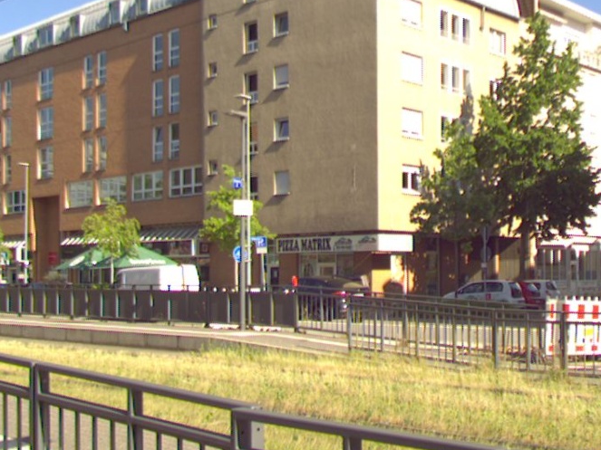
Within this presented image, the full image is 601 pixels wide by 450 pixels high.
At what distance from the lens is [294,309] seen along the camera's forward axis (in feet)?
61.0

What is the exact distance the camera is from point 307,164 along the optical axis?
151 feet

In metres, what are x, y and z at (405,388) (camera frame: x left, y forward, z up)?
(-1.36, 11.62, -2.07)

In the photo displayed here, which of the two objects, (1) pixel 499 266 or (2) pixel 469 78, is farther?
(1) pixel 499 266

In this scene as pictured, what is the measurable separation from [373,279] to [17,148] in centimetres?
3516

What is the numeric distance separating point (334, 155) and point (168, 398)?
34499mm

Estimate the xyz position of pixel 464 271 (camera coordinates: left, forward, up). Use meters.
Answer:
(-9.25, 50.28, -2.54)

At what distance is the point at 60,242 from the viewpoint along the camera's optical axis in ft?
219

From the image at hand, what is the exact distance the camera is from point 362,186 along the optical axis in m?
43.5

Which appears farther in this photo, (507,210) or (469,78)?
(469,78)

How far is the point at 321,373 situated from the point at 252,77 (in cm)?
3720

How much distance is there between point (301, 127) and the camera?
153ft

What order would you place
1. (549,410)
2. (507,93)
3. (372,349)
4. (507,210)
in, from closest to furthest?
1. (549,410)
2. (372,349)
3. (507,210)
4. (507,93)

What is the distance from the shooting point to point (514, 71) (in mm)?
52076

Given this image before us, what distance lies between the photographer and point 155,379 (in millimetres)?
12952

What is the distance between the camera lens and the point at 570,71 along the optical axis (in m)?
44.7

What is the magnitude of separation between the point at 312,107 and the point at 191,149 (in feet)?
34.8

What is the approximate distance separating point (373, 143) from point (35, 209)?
33.3 m

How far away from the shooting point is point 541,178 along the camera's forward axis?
139 ft

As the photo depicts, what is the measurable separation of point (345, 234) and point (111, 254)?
12924 millimetres

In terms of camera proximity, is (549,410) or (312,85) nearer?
(549,410)

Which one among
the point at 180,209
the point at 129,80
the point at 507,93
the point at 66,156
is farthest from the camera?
the point at 66,156

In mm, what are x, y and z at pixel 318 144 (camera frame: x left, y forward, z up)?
(-928, 45515, 3931)
